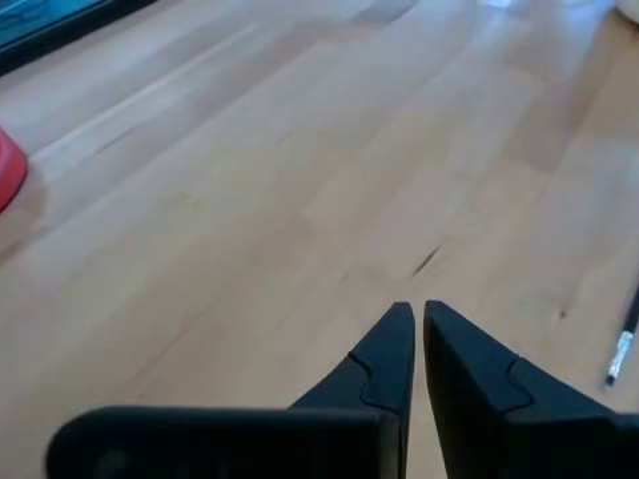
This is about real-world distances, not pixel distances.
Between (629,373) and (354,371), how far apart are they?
232 millimetres

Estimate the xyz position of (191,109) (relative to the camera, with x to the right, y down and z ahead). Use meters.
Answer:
(-0.118, -0.121, 0.416)

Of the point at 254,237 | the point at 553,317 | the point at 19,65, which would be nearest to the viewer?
the point at 553,317

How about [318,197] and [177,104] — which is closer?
[318,197]

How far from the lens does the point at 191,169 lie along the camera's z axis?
0.363 m

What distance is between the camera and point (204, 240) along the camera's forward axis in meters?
0.314

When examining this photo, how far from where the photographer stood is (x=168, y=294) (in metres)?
0.288

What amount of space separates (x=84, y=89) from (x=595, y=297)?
0.488 meters

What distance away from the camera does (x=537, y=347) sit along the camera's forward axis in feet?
0.772

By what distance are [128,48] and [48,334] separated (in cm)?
35.1

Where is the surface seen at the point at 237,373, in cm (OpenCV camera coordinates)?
(-4.6, 7.6, 24.9)

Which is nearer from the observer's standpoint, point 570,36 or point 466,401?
point 466,401

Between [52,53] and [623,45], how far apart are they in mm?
618

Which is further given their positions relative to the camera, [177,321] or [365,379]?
[177,321]

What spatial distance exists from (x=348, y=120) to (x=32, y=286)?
0.267 m

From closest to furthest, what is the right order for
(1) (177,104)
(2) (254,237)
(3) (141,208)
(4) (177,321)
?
1. (4) (177,321)
2. (2) (254,237)
3. (3) (141,208)
4. (1) (177,104)

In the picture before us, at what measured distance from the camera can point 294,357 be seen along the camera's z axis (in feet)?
0.823

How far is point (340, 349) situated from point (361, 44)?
350mm

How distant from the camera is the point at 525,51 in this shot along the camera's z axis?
430mm

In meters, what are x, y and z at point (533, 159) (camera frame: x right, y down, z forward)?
(0.172, -0.065, 0.331)

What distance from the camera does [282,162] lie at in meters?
0.356

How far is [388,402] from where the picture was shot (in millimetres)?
58

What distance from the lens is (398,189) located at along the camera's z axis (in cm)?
32.5
